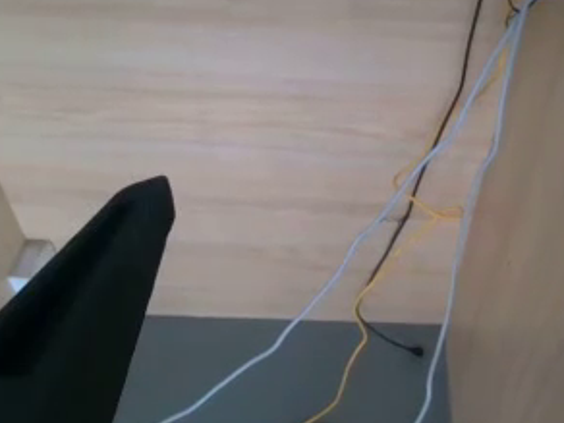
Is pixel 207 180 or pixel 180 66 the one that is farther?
pixel 207 180

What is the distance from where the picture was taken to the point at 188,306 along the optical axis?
4.051 feet

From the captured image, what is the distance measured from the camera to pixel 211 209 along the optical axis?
1041mm

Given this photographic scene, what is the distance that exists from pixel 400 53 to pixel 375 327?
58.1 cm

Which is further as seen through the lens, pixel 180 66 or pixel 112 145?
pixel 112 145

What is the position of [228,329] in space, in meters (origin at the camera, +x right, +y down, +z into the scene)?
(-0.098, 0.224, 1.217)

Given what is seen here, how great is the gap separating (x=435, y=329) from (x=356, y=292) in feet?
0.58

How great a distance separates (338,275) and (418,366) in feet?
0.75

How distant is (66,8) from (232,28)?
0.20 meters

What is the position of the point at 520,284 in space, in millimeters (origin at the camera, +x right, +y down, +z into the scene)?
(279, 88, 719)

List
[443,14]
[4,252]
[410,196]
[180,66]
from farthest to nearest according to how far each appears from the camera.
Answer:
[4,252] → [410,196] → [180,66] → [443,14]

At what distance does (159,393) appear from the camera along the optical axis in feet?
3.78

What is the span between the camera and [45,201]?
1.07m

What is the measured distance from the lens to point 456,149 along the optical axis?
34.46 inches

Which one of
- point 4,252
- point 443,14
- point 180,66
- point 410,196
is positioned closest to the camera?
point 443,14

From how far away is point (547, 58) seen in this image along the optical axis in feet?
2.12

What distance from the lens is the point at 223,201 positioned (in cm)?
102.3

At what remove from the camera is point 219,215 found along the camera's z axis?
41.20 inches

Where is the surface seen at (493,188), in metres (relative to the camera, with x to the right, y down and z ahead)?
(0.288, -0.030, 0.845)

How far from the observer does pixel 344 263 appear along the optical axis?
3.573 ft

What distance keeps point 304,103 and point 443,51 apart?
0.20 m

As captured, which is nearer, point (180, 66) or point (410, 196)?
point (180, 66)

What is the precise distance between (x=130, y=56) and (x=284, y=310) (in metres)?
0.56
